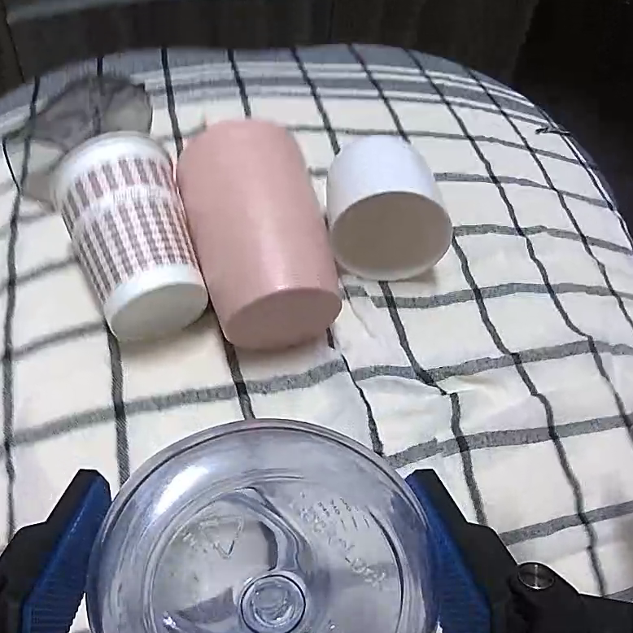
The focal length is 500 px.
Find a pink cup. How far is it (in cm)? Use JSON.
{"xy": [258, 231], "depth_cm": 22.8}
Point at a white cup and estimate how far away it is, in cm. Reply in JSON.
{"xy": [389, 220], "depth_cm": 24.8}
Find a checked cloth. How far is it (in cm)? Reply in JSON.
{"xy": [520, 371], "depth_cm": 25.5}
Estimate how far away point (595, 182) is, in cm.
35.3
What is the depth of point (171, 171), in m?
0.262
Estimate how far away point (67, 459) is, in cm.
22.5
